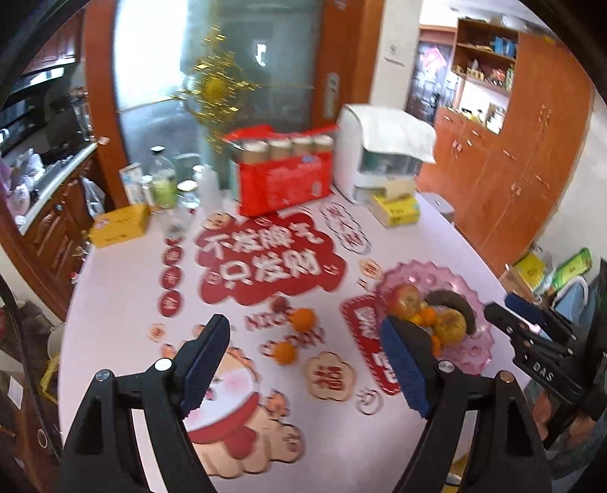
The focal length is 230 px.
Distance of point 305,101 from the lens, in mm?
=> roughly 604 mm
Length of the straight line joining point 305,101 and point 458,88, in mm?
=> roughly 2250 mm
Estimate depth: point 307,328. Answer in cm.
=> roughly 37.8 cm
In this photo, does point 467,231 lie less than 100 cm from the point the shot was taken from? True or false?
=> false
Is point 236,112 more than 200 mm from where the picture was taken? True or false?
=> true
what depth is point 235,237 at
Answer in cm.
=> roughly 54.8 cm
